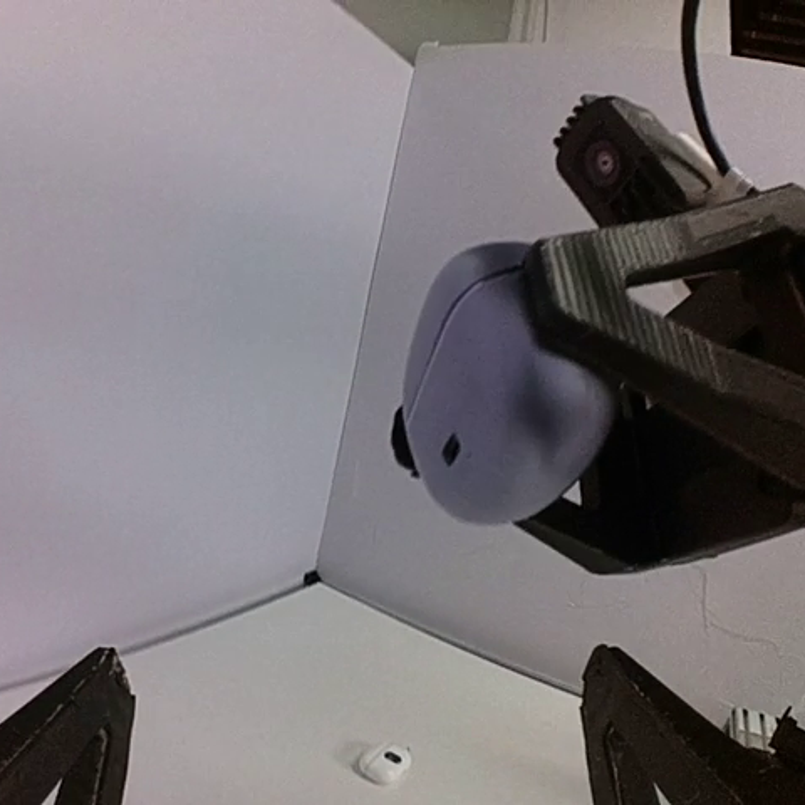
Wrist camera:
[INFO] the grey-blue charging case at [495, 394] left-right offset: Right 0.022m.
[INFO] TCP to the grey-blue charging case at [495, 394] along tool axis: 0.022m.
